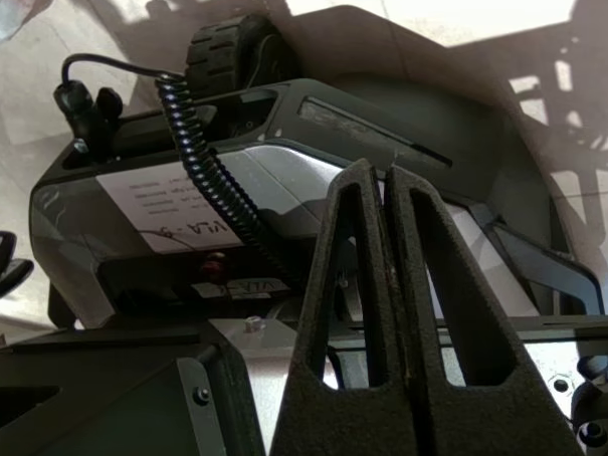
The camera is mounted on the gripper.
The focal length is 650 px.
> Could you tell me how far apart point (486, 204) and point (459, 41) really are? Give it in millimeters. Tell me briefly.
The distance of point (486, 204) from point (459, 41) is about 220 millimetres.
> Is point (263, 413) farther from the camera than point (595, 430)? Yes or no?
Yes
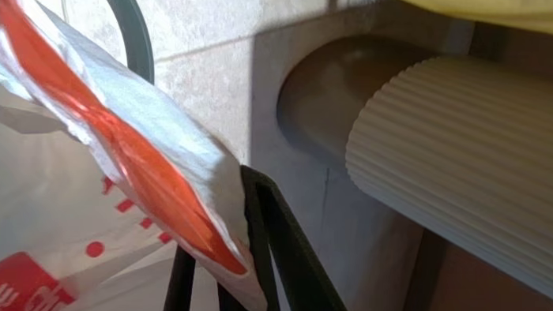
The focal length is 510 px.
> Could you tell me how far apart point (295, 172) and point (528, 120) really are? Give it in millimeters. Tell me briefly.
The distance of point (295, 172) from point (528, 120) is about 271 millimetres.
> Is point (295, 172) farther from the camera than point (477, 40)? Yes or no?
No
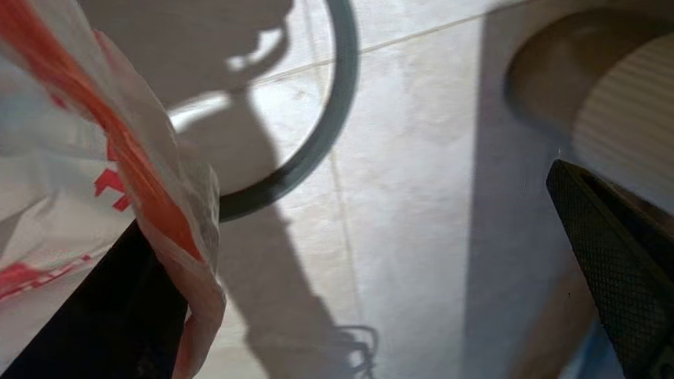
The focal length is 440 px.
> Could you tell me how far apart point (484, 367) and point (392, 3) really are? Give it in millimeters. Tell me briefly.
The distance of point (484, 367) from point (392, 3) is about 698 millimetres.
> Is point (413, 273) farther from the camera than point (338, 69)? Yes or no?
Yes
